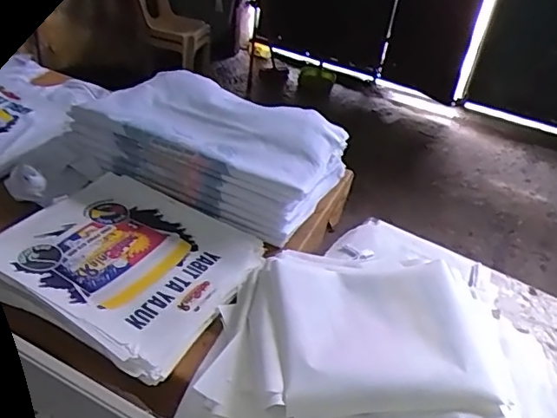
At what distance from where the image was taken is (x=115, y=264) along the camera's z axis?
0.98m

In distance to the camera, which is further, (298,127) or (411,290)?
(298,127)

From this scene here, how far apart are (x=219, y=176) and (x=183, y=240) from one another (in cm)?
16.3

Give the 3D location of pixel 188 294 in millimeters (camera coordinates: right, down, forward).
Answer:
(-153, 145, 942)

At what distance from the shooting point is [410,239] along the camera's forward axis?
131.2 cm

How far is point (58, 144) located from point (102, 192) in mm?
213

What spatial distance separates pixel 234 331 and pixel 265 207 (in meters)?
0.30

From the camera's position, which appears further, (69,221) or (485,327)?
(69,221)

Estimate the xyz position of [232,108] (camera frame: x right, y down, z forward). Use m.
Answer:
(-0.109, -0.236, 1.305)

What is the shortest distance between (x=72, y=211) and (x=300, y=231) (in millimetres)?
465

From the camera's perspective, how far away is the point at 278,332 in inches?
33.84

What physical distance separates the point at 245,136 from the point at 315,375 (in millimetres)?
596

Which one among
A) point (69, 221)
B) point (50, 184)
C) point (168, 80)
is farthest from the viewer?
point (168, 80)

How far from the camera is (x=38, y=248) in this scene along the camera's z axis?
3.280ft

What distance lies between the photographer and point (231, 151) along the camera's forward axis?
119.9 centimetres

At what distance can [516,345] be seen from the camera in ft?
3.29

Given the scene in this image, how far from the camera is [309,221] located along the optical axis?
119.2cm

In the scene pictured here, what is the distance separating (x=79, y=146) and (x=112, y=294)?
0.48 meters

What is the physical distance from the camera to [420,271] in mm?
1007

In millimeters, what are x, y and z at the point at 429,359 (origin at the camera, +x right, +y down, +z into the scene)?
(229, 229, 842)

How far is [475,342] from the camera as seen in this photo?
0.88m

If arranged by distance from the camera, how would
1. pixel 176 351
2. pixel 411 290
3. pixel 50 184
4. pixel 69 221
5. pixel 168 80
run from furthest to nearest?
pixel 168 80 → pixel 50 184 → pixel 69 221 → pixel 411 290 → pixel 176 351

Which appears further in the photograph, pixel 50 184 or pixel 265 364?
pixel 50 184
